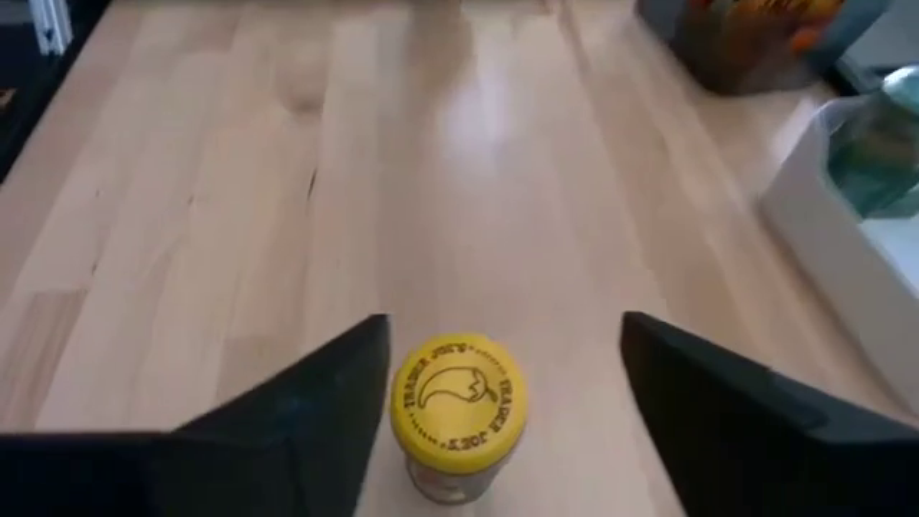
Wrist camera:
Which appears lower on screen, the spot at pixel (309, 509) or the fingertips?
The spot at pixel (309, 509) is lower in the 2D image.
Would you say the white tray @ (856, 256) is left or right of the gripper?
The answer is right.
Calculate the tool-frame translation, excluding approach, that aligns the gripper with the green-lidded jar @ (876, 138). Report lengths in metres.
Shift 0.239 m right and 0.025 m up.
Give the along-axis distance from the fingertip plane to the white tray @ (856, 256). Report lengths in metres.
Around 0.165 m forward.
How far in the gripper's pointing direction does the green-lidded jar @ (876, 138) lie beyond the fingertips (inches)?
About 7.4 in.
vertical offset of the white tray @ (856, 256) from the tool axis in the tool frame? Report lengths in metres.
Move the gripper 0.041 m down.
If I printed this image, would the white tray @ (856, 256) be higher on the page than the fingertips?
Yes.
